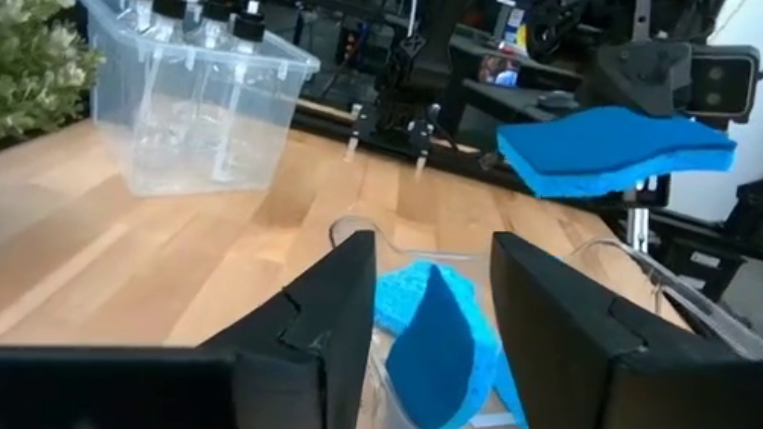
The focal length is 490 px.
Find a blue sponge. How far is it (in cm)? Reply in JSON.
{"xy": [584, 155], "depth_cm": 24.7}
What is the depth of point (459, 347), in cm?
22.9
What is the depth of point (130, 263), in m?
0.368
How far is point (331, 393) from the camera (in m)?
0.067
